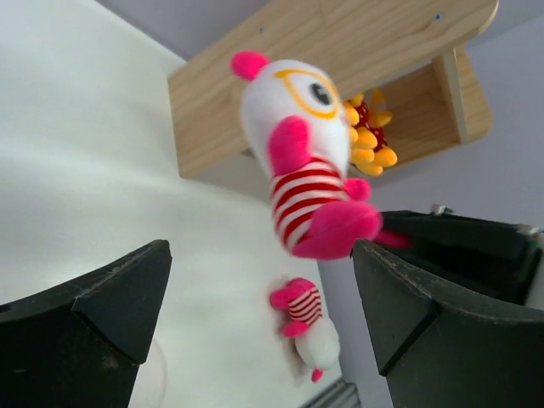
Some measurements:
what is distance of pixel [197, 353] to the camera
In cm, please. 47.9
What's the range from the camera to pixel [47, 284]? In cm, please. 34.2
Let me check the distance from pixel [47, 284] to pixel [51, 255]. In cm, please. 3.1
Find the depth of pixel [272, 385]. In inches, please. 23.4
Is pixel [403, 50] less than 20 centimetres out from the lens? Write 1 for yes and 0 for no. 0
